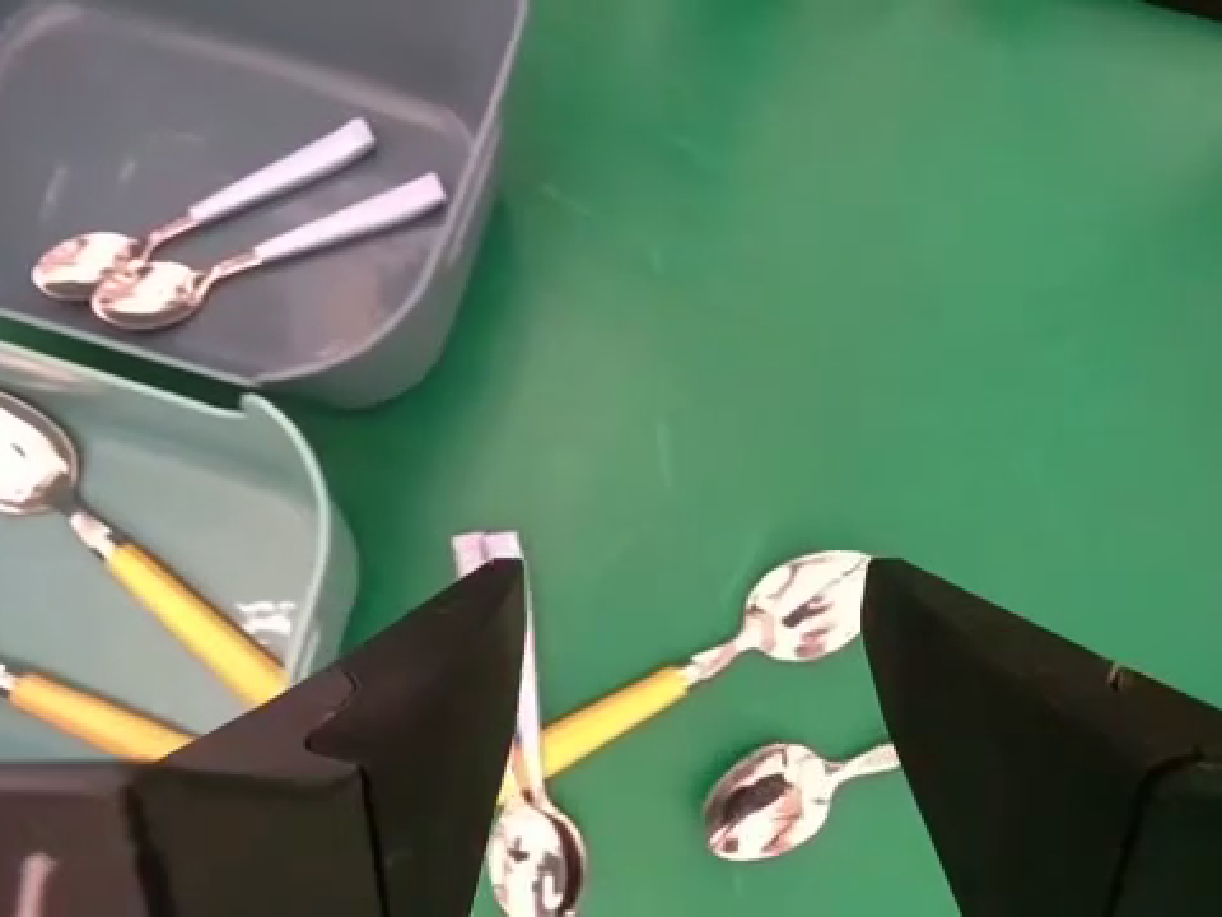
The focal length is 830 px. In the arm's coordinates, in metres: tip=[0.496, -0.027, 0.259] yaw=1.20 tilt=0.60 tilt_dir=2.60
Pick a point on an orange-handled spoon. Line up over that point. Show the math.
Orange-handled spoon: pixel (709, 668)
Where the gripper would land: (585, 650)
Gap right in the image ≈ 0.051 m
Gap up in the image ≈ -0.008 m
Image right, in the arm's axes = (cos(yaw), sin(yaw)) = (cos(1.20), sin(1.20)) = (0.362, 0.932)
Image up, in the arm's axes = (-sin(yaw), cos(yaw)) = (-0.932, 0.362)
Move = gap right * image right + gap up * image up = 0.051 * (0.362, 0.932) + (-0.008) * (-0.932, 0.362) = (0.026, 0.045) m
New position = tip + move = (0.496, -0.027) + (0.026, 0.045) = (0.522, 0.018) m
Distance to move = sqrt(0.026^2 + 0.045^2) = 0.052 m
Already lined up (within 0.02 m)? 0.052 >= 0.02, so no
